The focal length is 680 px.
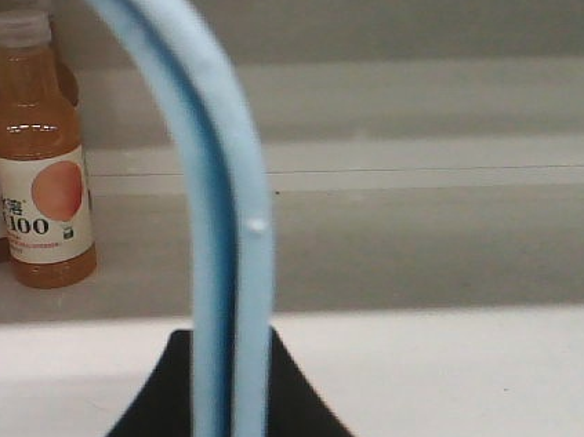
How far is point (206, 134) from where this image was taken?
0.082 metres

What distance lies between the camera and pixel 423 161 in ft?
2.215

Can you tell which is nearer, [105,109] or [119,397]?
[119,397]

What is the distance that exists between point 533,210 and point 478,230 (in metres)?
0.070

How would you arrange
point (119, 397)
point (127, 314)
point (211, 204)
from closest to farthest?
1. point (211, 204)
2. point (119, 397)
3. point (127, 314)

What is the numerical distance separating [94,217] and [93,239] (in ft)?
0.278

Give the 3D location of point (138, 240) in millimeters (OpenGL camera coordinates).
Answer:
(-132, -20, -575)

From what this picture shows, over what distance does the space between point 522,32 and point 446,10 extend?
7.4cm

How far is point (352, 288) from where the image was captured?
0.520 meters

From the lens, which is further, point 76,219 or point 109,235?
point 109,235

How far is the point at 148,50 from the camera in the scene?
79 millimetres

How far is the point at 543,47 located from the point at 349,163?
20.0cm

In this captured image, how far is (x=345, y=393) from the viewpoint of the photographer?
1.373ft

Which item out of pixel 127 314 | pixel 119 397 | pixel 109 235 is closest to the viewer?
pixel 119 397

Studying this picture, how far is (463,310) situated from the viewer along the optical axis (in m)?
0.499

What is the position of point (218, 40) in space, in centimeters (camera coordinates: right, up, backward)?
(-6.5, 15.8, -59.2)

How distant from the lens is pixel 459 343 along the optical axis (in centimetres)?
46.4

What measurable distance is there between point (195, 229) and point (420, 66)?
57.9 centimetres

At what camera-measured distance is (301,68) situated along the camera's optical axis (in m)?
0.620

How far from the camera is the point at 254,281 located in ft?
0.279

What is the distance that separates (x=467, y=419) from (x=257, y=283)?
35.2 cm

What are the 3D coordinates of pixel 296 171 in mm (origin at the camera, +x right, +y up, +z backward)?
(4, 46, -667)

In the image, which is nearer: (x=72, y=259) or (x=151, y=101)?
(x=72, y=259)
